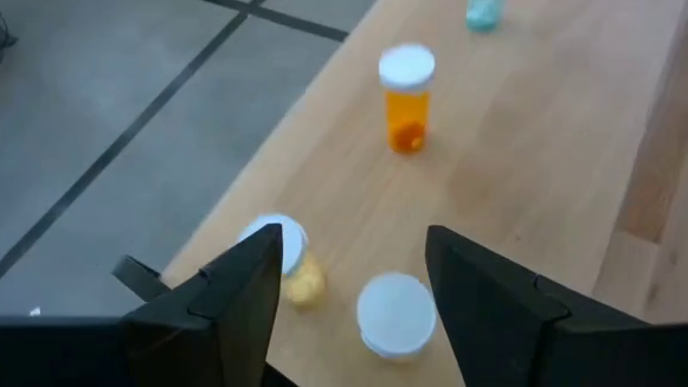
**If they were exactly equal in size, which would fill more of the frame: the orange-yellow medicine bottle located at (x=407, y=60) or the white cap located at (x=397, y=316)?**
The white cap.

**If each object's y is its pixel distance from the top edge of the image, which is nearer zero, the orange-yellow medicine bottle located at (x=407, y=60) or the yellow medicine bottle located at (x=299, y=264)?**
The orange-yellow medicine bottle.

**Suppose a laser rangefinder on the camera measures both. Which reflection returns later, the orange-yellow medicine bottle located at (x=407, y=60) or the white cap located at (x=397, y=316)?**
The orange-yellow medicine bottle.

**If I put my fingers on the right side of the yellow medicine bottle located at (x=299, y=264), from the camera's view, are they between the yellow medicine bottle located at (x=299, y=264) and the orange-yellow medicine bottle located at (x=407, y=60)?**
Yes.

